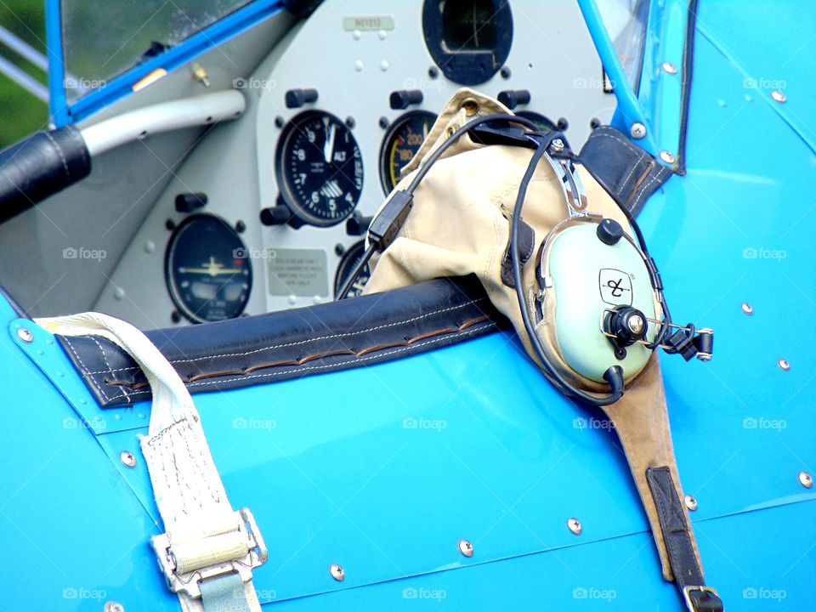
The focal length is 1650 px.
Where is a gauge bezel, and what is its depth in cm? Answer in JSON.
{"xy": [282, 174], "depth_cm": 120.1}
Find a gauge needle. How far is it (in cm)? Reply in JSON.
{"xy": [210, 269], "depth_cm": 125.2}
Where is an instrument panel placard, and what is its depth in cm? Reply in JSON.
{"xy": [298, 272], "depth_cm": 120.9}
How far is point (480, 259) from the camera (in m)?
0.783
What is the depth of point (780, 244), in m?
0.862
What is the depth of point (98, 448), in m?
0.684
